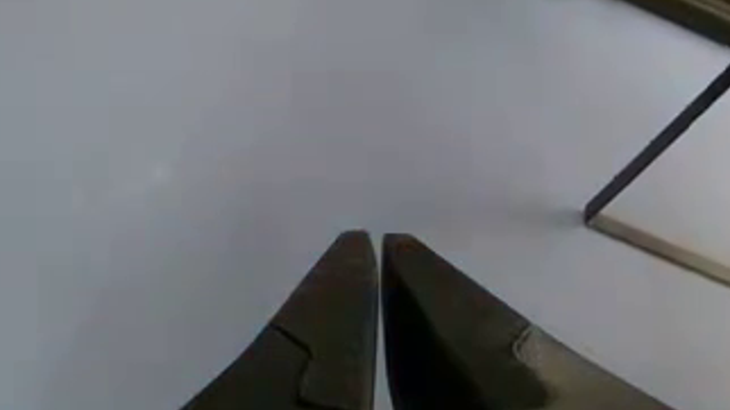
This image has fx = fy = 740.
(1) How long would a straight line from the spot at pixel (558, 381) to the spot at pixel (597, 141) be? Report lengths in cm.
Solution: 36.9 cm.
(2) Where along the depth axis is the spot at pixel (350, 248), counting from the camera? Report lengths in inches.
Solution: 4.0 in.
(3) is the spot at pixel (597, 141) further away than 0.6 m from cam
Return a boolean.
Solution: False
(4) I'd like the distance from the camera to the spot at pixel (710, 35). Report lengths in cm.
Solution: 52.6 cm.
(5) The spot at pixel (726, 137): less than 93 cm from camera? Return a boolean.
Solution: True
